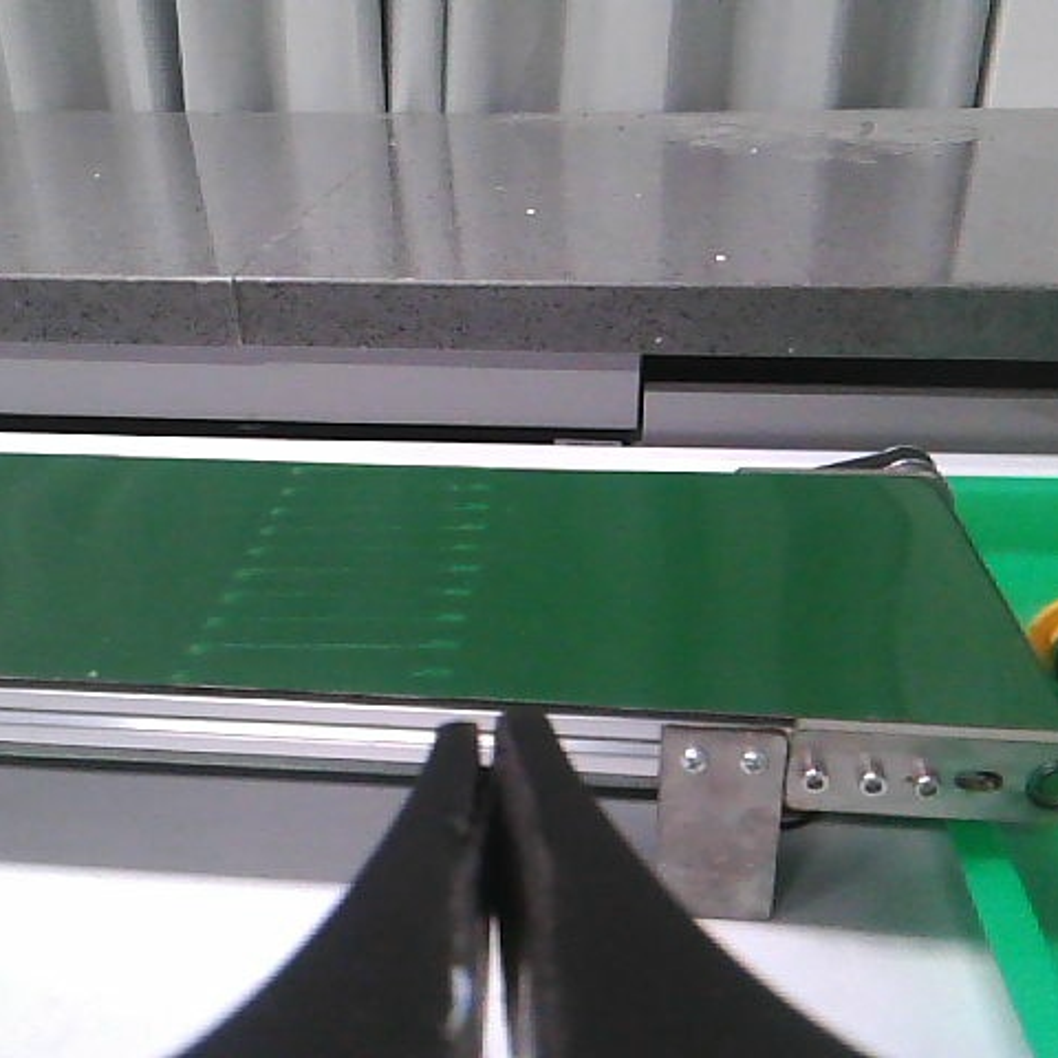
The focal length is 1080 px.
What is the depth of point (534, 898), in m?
0.079
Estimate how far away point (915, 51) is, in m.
1.105
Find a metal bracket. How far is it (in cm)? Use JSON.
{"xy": [721, 772], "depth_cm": 29.6}
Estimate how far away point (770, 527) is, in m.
0.383
